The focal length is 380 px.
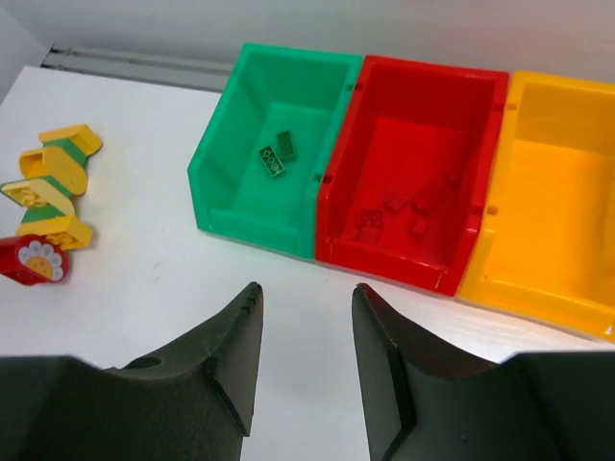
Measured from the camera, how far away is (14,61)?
24.03 inches

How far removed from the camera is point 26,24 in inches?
23.40

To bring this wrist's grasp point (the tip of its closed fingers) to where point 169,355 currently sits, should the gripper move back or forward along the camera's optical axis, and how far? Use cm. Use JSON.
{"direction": "back", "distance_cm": 7.0}

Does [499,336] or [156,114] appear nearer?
[499,336]

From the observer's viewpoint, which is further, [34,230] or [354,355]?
[34,230]

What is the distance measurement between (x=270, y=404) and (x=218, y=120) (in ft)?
0.838

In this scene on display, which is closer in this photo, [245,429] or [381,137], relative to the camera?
[245,429]

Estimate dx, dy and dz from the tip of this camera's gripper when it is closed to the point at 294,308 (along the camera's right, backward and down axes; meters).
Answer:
(-0.015, -0.202, 0.047)

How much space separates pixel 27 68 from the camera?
1.796 feet

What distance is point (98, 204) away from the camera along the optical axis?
0.438 meters

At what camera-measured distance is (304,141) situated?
15.93 inches

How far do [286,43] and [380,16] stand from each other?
0.126 meters

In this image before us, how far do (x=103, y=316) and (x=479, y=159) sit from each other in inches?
15.13

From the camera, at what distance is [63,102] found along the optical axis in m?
0.508

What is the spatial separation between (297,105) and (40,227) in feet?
0.968

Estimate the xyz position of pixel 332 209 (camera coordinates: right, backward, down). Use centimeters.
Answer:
(1.7, -31.2, -1.9)

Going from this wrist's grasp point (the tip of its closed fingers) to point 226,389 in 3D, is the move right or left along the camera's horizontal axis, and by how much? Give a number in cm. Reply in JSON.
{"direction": "left", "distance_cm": 1.7}

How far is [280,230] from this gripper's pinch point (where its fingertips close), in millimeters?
185

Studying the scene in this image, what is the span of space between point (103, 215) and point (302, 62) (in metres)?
0.280

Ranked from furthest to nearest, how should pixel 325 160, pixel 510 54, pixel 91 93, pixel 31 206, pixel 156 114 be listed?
pixel 91 93
pixel 156 114
pixel 31 206
pixel 510 54
pixel 325 160

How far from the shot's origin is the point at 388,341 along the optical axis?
87 mm

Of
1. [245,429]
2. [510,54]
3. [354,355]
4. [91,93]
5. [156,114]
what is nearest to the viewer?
[245,429]

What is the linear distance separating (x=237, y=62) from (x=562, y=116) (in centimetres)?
29.0

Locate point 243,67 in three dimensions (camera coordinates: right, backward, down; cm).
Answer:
(-6.5, -35.4, -15.6)

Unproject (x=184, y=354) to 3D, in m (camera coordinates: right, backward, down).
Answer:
(-0.027, -0.079, 0.026)

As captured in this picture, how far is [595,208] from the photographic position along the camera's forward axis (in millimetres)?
324

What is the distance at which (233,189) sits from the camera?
39.0 centimetres
